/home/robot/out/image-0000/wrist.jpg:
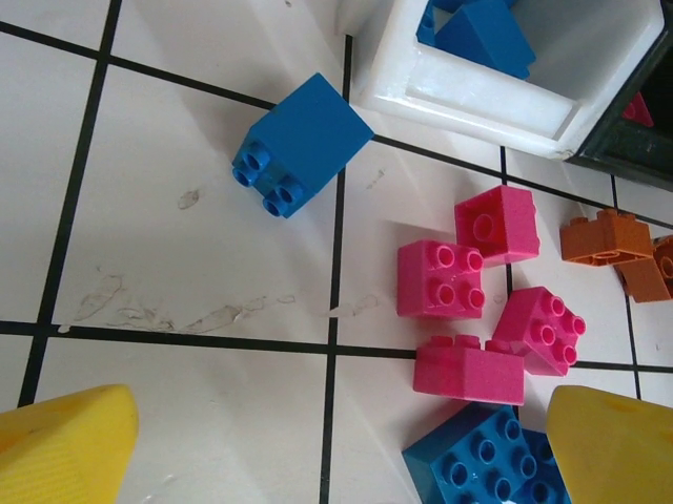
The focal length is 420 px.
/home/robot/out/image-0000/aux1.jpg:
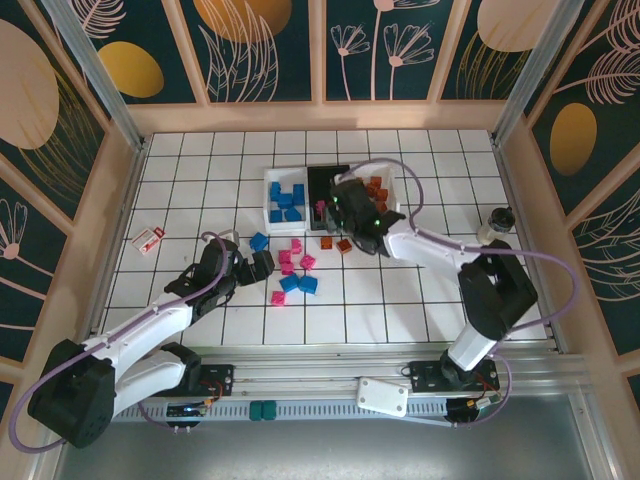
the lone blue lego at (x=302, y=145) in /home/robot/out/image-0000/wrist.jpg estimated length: 4.8 centimeters
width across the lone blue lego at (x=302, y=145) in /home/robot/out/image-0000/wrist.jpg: 3.1 centimeters
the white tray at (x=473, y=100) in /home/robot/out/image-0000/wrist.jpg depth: 17.9 centimeters
